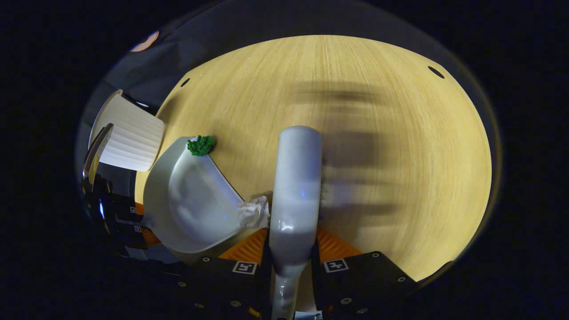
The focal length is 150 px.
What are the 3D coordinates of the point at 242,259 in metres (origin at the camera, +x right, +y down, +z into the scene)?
(-0.030, 0.077, 0.075)

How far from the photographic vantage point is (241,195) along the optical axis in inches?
7.01

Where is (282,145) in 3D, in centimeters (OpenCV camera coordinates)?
(-0.2, -1.8, 12.2)

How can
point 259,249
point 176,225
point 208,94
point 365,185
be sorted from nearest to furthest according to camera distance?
point 259,249
point 365,185
point 176,225
point 208,94

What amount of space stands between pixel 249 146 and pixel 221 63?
392 millimetres

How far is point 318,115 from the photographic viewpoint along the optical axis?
0.17 meters

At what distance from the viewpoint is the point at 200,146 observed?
19.7 centimetres

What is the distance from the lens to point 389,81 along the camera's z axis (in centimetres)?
14.8

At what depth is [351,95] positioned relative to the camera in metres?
0.16

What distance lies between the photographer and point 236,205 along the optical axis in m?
0.17

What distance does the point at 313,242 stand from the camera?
0.10 m

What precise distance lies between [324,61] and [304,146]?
223mm

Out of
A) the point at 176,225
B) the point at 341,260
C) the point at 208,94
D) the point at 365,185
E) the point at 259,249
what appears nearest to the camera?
the point at 341,260

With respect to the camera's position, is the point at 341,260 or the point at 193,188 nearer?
the point at 341,260

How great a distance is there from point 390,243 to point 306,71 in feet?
1.04

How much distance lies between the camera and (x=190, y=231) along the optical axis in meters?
0.19

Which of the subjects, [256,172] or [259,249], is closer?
[259,249]

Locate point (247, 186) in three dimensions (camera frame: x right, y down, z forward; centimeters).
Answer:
(-5.0, 3.3, 17.9)

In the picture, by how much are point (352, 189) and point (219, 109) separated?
267mm

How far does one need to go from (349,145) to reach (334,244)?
12.0cm

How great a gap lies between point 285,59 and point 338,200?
30.7cm

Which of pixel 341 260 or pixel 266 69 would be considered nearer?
pixel 341 260

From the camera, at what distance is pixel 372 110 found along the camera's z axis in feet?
0.49
